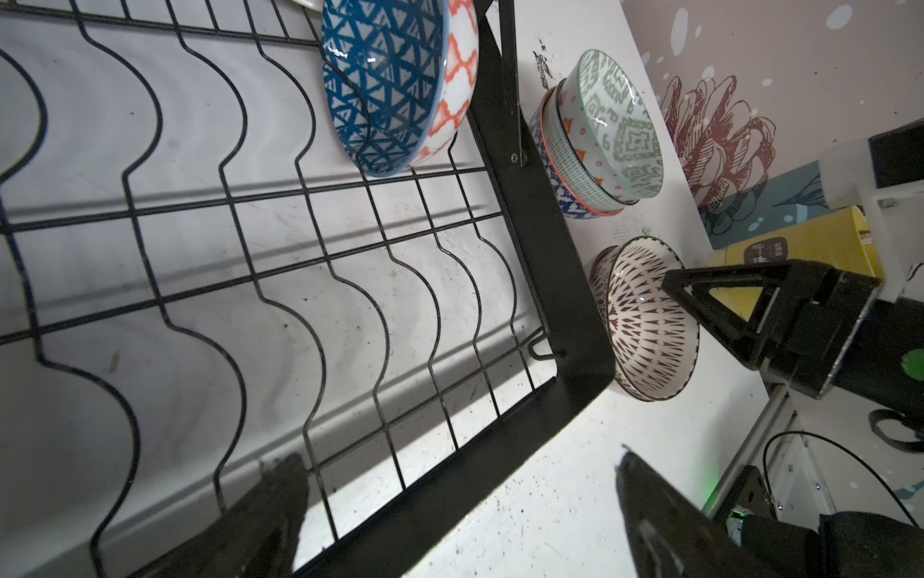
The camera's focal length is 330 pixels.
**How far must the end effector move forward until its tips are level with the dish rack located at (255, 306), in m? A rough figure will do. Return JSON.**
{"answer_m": 0.08}

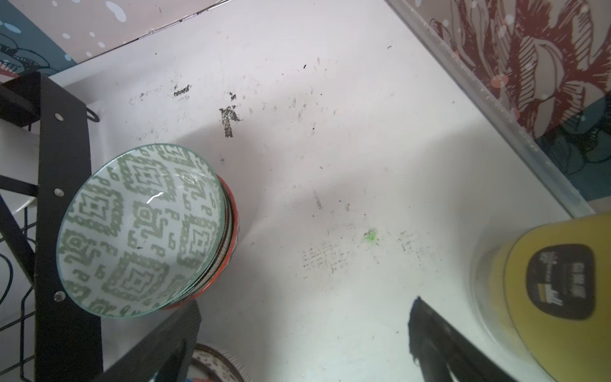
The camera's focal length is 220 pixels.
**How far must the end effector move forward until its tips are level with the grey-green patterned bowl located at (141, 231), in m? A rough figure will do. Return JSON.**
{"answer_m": 0.10}

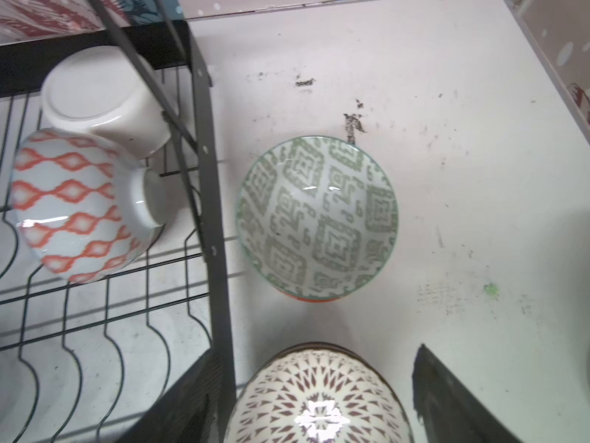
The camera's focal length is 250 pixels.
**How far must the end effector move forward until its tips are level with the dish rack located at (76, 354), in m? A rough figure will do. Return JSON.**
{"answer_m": 0.09}

